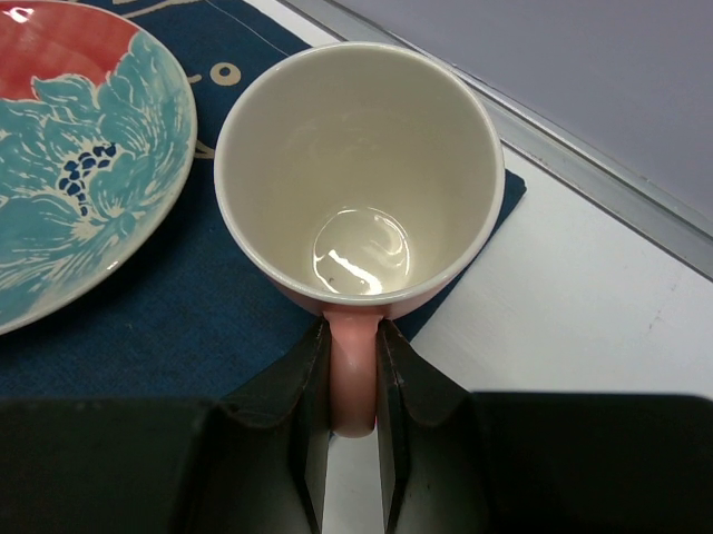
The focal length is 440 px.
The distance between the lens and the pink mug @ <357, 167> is 17.2 cm.
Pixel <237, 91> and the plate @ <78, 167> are 10.2 cm apart.
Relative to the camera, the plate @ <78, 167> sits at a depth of 23.4 cm.
